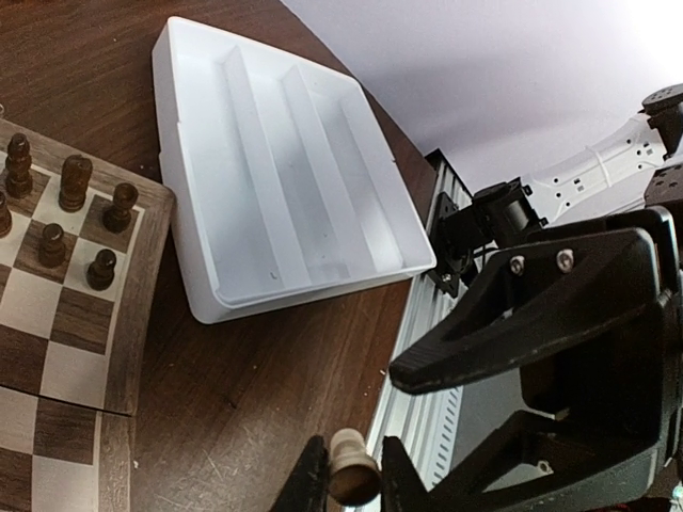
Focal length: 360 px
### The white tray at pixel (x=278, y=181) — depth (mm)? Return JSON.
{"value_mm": 277}

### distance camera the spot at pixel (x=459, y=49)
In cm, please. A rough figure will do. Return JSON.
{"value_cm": 51}

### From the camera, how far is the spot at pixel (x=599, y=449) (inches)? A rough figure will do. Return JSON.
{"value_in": 3}

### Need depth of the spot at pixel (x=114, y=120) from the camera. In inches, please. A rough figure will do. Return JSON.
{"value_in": 9}

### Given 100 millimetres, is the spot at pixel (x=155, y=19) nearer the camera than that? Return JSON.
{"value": false}

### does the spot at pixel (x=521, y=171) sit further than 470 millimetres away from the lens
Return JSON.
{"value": true}

